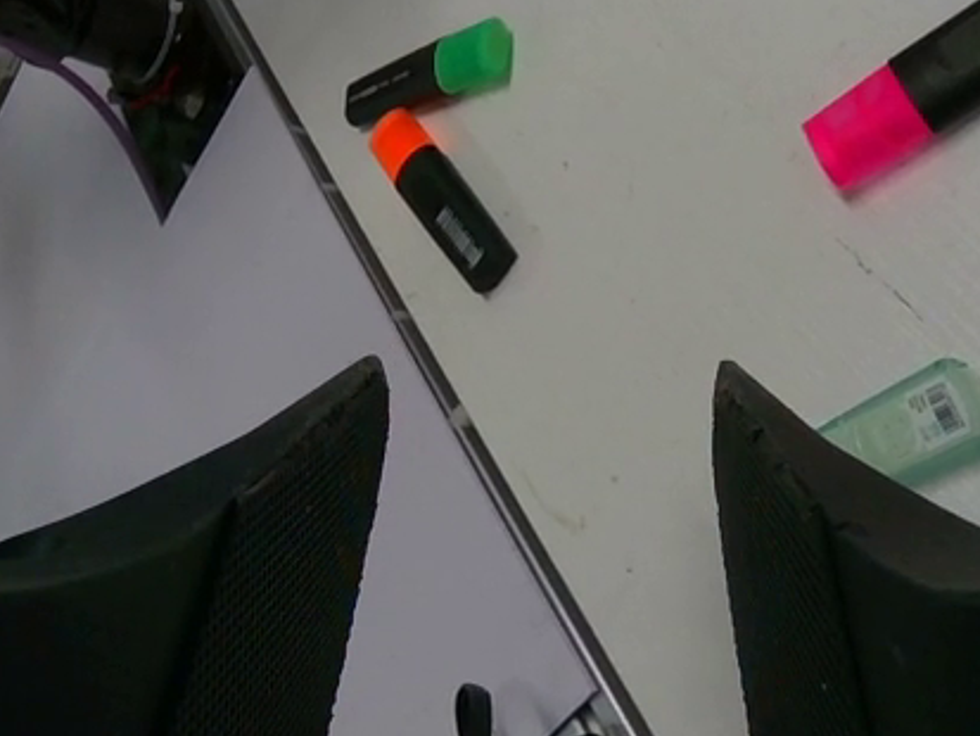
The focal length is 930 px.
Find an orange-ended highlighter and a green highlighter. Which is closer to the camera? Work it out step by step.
Orange-ended highlighter: pixel (414, 165), depth ≈ 40.7 cm
Green highlighter: pixel (936, 421), depth ≈ 24.8 cm
Compare the depths: 24.8 < 40.7
Closer: green highlighter
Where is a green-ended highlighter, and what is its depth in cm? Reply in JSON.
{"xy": [468, 62], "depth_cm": 39.8}
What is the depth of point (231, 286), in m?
0.516
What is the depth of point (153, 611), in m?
0.070
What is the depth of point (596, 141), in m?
0.363
